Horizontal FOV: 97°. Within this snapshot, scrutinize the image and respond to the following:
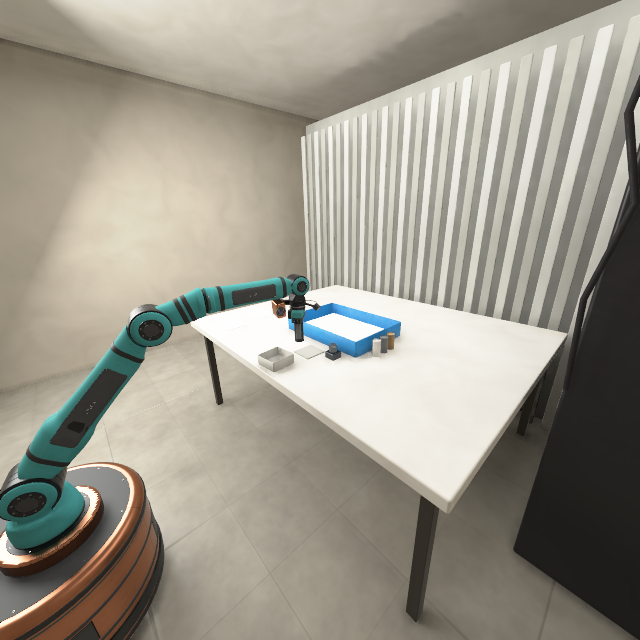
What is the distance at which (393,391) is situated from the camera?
113.4cm

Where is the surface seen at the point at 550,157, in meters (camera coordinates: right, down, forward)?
(1.264, -0.891, 1.537)

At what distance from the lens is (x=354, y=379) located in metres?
1.226

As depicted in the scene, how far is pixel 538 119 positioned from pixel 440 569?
2.277 metres

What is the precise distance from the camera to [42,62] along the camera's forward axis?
2219 mm

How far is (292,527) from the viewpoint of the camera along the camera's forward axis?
1341 mm

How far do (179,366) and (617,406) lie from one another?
3.100 metres

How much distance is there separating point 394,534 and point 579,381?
1.016 metres

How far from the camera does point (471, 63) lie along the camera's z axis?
1.781 meters

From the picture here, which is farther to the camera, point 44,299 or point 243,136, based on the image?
point 243,136

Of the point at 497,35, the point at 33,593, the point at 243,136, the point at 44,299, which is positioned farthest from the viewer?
the point at 243,136

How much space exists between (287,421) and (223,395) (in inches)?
26.52

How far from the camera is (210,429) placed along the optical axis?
198.9cm

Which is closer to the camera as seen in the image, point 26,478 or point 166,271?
point 26,478

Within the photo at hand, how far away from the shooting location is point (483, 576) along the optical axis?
1.139 meters

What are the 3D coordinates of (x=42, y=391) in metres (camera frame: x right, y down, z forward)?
(-2.485, 0.640, 2.509)

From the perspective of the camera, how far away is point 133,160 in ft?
8.976

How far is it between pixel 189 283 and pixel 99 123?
162.5 centimetres

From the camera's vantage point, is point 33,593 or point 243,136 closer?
point 33,593

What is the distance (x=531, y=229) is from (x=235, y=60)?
2752 millimetres

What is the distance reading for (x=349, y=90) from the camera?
3.093 metres

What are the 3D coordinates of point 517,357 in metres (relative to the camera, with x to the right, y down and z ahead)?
(0.965, 0.183, 1.369)

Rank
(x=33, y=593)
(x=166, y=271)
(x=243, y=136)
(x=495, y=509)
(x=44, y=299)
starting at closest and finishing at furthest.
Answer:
1. (x=33, y=593)
2. (x=495, y=509)
3. (x=44, y=299)
4. (x=166, y=271)
5. (x=243, y=136)
